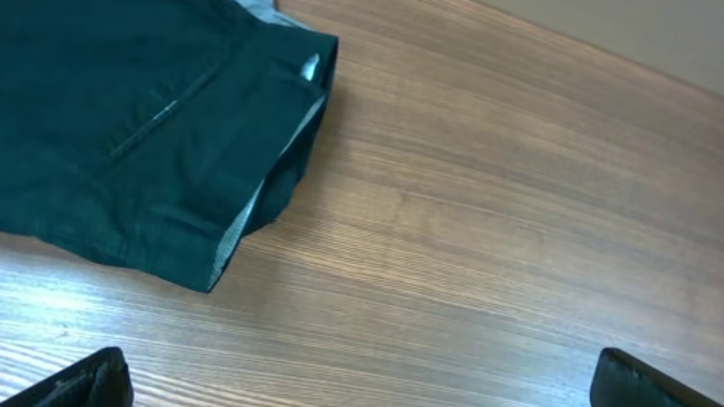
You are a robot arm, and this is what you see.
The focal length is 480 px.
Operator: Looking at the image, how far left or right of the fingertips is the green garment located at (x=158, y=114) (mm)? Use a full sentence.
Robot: The lateral move that lines the hand up with the green garment located at (x=158, y=114) is 162 millimeters left.
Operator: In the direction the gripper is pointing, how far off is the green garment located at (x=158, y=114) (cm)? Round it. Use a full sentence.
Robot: Along where the gripper points, the separation between its tips and the green garment located at (x=158, y=114) is 29 centimeters.
